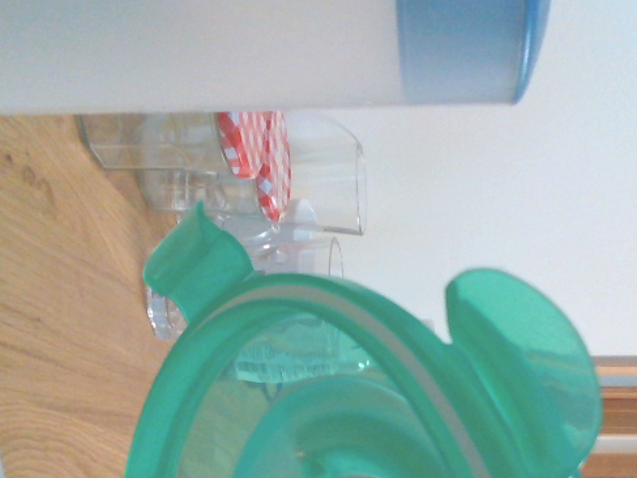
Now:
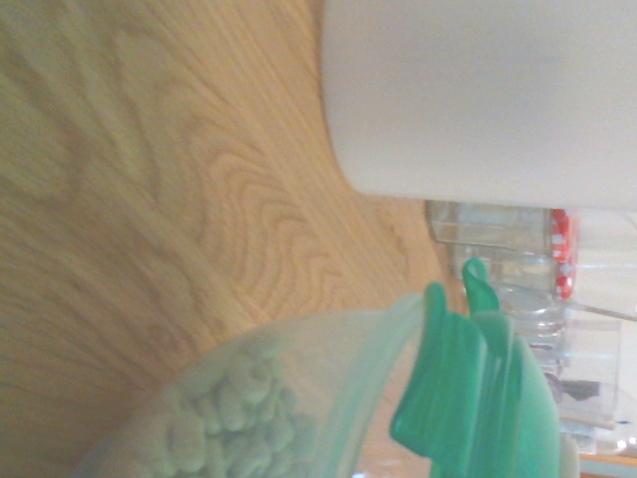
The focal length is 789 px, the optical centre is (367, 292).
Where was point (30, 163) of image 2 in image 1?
out of view
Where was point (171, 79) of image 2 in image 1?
out of view
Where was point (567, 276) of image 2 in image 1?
[269, 194]
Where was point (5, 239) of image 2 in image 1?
out of view
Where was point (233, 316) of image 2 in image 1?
out of view
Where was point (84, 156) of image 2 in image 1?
out of view
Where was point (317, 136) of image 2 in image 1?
out of view
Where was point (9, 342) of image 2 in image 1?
out of view
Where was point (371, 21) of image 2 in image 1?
out of view
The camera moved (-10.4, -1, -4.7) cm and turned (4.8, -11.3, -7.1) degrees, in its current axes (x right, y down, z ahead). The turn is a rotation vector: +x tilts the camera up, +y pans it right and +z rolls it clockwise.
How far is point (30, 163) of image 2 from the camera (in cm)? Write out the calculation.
In image 1: out of view, so can't triangulate
Depth by eye ≈ 19.1 cm
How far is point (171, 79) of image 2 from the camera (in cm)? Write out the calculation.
In image 1: out of view, so can't triangulate
Depth by eye ≈ 24.3 cm
